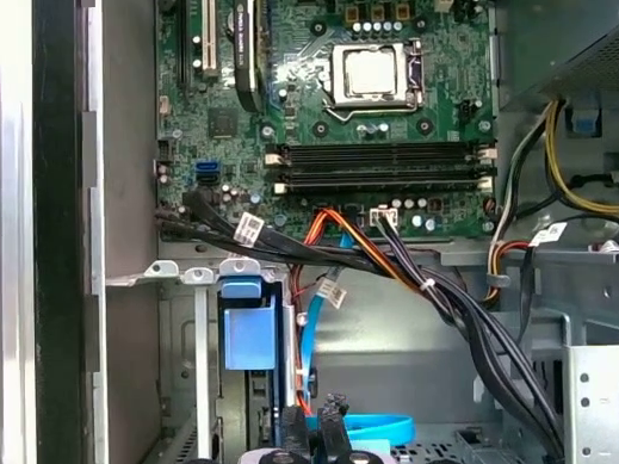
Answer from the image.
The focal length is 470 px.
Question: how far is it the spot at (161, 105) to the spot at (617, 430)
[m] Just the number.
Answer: 0.325

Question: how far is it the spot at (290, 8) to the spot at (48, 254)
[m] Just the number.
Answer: 0.257

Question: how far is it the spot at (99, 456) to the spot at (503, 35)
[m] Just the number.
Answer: 0.369

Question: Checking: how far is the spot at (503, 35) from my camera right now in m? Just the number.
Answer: 0.354

